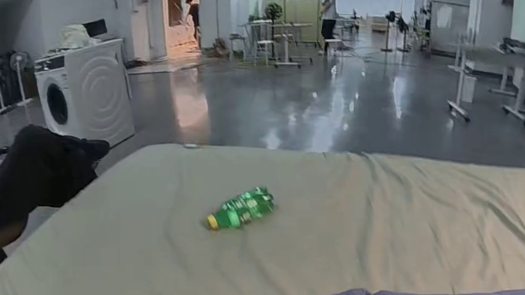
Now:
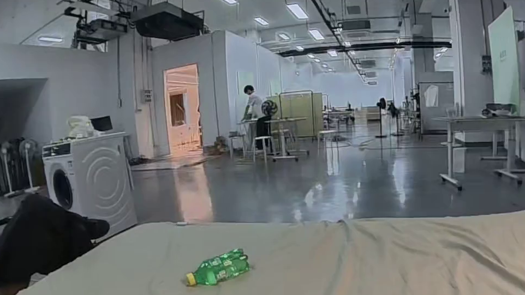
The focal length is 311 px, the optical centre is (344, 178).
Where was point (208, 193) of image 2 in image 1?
[205, 98]
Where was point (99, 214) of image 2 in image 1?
[96, 126]
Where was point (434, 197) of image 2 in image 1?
[438, 123]
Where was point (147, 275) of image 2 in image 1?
[160, 215]
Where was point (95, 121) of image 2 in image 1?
[90, 27]
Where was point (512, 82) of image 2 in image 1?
out of view
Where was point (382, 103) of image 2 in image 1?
[391, 16]
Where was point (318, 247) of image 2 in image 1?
[343, 186]
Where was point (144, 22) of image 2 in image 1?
out of view
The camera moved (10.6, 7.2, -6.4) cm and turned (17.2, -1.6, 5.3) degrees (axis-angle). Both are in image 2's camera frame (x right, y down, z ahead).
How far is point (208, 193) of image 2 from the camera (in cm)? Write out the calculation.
In image 1: (205, 98)
Lens distortion: too large to triangulate
Estimated depth ~ 373.8 cm
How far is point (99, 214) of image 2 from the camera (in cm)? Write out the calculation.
In image 1: (96, 126)
Lens distortion: too large to triangulate
Estimated depth ~ 197.7 cm
